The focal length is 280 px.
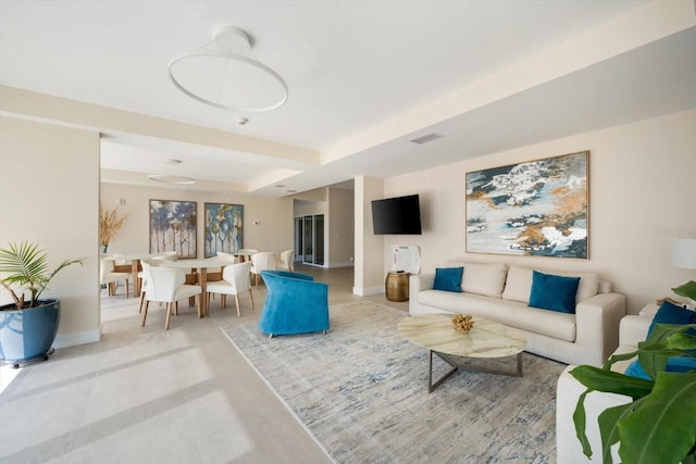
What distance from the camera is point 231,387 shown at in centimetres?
238

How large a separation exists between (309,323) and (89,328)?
8.23 feet

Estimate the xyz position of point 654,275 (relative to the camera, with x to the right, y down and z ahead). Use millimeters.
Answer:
(3161, 449, 2900)

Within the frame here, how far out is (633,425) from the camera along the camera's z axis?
1.75ft

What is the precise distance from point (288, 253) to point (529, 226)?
16.1ft

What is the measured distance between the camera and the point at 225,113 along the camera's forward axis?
326 centimetres

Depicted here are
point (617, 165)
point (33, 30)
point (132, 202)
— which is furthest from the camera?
point (132, 202)

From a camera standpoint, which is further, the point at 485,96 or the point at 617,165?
the point at 617,165

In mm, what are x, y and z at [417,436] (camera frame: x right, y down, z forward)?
(444, 1314, 1805)

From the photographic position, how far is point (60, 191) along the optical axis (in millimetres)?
3057

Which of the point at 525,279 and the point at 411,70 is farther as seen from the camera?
the point at 525,279

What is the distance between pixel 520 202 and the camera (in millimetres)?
3861

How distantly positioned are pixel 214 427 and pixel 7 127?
363cm

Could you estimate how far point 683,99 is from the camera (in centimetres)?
247

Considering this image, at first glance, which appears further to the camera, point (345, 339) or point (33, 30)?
point (345, 339)

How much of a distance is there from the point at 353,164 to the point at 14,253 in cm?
412

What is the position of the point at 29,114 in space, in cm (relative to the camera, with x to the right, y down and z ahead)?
(-310, -114, 274)

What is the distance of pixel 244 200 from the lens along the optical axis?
28.2ft

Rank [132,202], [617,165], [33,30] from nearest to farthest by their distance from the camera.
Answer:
[33,30] < [617,165] < [132,202]

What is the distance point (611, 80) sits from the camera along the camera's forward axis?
2141 mm

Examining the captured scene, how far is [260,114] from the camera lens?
3.31m

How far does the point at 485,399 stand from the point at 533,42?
269cm

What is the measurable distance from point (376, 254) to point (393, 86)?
12.3 ft
